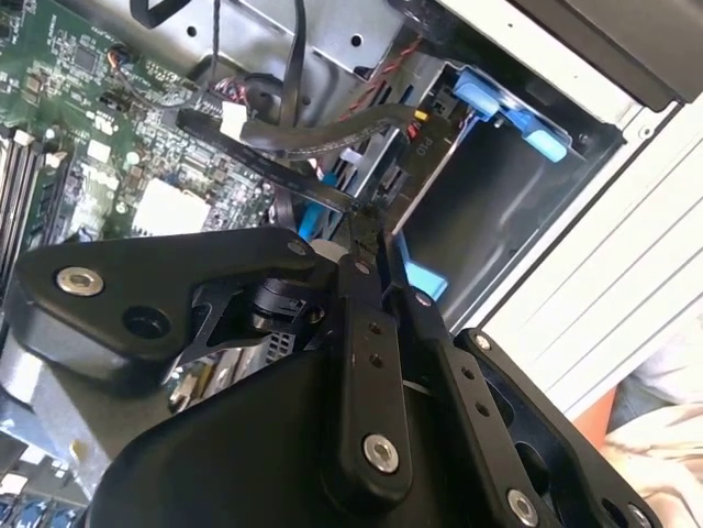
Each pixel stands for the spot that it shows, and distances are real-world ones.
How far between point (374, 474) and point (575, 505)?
0.04 m

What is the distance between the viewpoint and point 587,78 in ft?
0.45

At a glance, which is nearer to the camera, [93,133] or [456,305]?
[456,305]

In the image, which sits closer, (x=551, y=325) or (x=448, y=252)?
(x=448, y=252)

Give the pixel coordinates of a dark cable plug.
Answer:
(363, 226)

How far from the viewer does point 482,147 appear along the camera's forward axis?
26.0 cm

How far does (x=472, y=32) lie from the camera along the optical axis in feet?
0.49

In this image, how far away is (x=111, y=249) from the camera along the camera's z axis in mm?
80

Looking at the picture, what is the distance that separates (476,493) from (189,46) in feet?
0.97

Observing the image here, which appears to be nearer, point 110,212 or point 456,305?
point 456,305

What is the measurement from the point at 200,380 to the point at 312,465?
0.34m

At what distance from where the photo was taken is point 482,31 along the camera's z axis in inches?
5.18

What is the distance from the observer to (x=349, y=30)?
0.19 metres

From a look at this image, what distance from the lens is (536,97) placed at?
0.508 ft

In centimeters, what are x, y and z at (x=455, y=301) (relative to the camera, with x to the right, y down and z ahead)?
(4.9, 1.8, 20.6)

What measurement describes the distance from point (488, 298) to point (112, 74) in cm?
26.2

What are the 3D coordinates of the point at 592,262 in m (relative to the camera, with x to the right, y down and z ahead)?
(0.206, -0.001, 0.368)

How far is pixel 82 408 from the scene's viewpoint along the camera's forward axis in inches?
2.47
